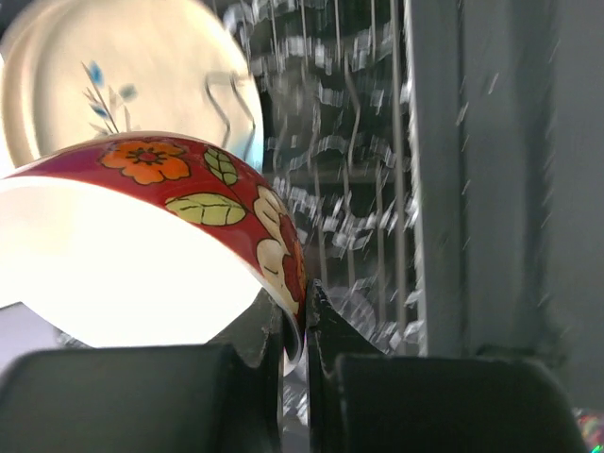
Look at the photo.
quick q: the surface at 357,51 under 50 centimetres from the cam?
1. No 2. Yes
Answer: 2
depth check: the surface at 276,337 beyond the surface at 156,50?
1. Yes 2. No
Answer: 2
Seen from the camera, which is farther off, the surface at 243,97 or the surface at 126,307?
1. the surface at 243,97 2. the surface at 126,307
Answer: 1
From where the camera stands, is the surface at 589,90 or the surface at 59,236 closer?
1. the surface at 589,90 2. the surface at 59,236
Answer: 2
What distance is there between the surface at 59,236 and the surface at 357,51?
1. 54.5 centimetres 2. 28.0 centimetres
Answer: 2
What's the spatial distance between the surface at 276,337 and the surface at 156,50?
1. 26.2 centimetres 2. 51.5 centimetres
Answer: 1
